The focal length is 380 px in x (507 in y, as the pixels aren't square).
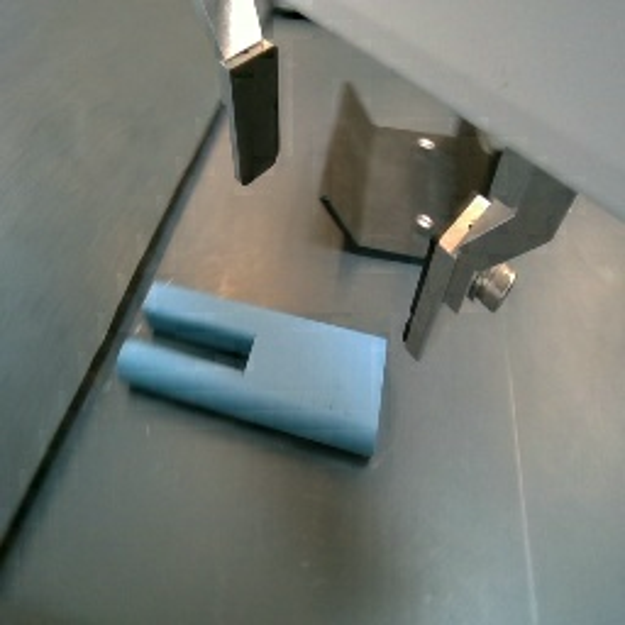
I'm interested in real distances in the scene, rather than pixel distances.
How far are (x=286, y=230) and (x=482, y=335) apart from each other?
0.486ft

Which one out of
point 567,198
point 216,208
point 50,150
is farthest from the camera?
point 216,208

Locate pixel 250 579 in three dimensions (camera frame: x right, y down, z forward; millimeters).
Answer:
(-26, 94, 181)

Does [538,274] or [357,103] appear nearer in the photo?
[538,274]

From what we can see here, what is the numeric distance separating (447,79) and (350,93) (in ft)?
0.905

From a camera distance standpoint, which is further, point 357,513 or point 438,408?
point 438,408

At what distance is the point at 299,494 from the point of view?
0.199 meters

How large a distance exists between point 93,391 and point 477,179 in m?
0.256

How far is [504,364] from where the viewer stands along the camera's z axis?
233mm

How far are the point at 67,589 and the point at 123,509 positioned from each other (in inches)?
1.33

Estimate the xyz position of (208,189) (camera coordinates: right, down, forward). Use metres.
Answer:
(-0.080, -0.079, 0.318)

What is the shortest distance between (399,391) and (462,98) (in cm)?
17.4

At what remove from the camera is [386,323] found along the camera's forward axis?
250mm

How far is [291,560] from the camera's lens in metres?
0.184

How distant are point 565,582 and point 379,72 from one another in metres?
0.369

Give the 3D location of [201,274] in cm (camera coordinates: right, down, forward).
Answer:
(-7.4, -2.2, 27.3)

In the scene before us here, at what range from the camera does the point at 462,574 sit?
0.180 meters

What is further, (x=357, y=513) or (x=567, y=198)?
(x=357, y=513)

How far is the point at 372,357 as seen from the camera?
0.214 meters

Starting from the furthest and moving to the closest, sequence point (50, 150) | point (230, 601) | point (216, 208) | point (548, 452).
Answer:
1. point (216, 208)
2. point (50, 150)
3. point (548, 452)
4. point (230, 601)

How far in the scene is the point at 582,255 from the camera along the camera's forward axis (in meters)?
0.275

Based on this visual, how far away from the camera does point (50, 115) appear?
9.78 inches

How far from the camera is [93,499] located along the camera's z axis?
0.199m
